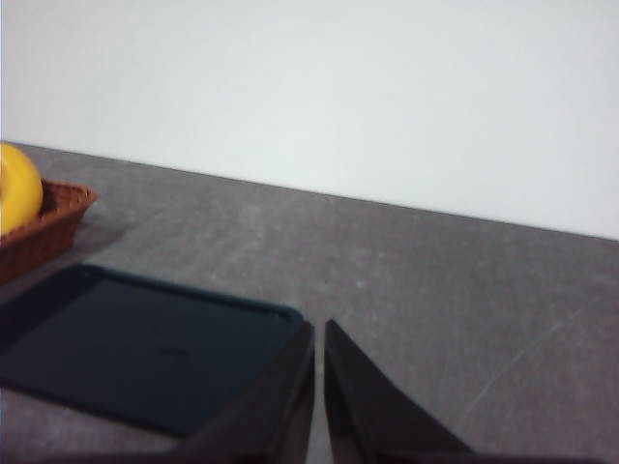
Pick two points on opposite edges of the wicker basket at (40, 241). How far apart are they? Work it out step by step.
Real span ≈ 13.7 cm
Opposite edges: (6, 281), (78, 185)
Apparent span = √((78 − 6)² + (281 − 185)²) = 120 px
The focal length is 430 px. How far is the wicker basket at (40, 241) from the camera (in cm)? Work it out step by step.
Distance from the camera = focal length × real span ÷ apparent span = 430 × 13.7 ÷ 120 = 49.1 cm
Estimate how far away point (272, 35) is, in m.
0.693
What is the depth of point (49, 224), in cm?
45.2
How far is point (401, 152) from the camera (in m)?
0.713
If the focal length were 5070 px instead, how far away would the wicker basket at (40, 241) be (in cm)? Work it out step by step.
Distance from the camera = focal length × real span ÷ apparent span = 5070 × 13.7 ÷ 120 = 578.8 cm
